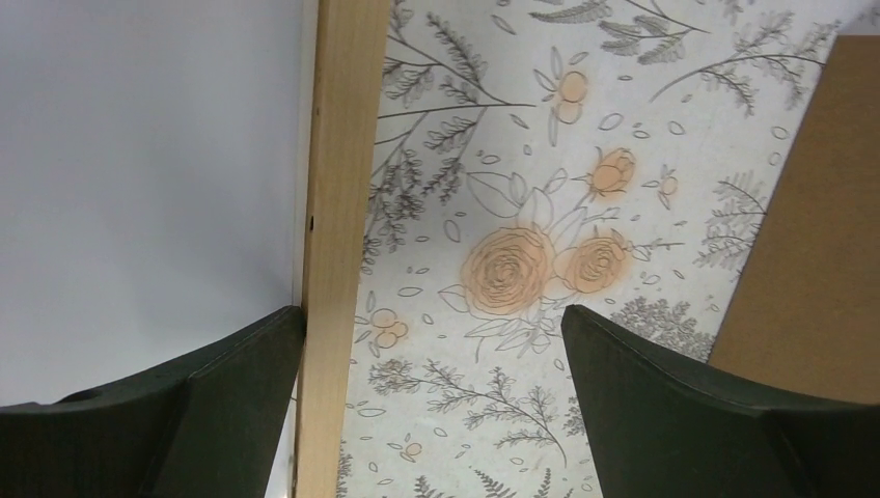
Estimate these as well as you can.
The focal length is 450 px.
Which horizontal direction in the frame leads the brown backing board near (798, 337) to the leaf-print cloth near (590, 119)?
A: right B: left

B

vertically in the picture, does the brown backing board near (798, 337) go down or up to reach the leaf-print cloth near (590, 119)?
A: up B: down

A

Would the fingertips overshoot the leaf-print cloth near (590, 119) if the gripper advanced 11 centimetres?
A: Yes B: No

A

